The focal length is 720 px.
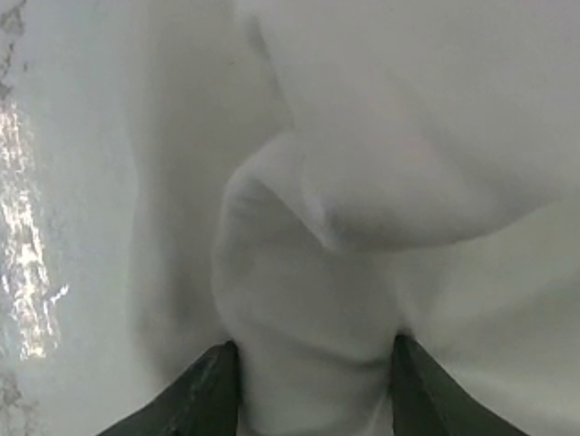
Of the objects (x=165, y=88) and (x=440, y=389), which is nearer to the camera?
(x=440, y=389)

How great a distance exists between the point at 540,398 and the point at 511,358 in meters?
0.011

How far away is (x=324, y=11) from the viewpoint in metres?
0.132

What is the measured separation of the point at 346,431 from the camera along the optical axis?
15.0 centimetres

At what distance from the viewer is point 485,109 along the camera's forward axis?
5.16 inches

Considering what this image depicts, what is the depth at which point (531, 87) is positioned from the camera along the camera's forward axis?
0.130 m

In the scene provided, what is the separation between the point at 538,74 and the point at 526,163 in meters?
0.016

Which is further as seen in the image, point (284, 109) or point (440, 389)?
point (284, 109)

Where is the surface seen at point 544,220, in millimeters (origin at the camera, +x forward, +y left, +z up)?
(136, -49, -1)

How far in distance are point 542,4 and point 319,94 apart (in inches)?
1.69

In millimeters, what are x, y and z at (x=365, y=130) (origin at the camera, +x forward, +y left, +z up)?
(132, -14, 16)

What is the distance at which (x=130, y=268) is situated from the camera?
0.145 meters

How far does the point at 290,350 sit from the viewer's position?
14.2 cm

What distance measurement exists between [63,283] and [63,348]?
0.014m

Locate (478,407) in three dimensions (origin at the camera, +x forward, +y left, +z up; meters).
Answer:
(0.105, -0.028, -0.028)

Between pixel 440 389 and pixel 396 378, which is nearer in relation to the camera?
pixel 440 389

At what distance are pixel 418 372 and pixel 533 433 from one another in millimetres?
41

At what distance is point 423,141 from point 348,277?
0.098 ft

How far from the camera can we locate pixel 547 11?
0.422 feet

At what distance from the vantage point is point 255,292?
5.63 inches

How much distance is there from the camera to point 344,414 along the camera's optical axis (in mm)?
148
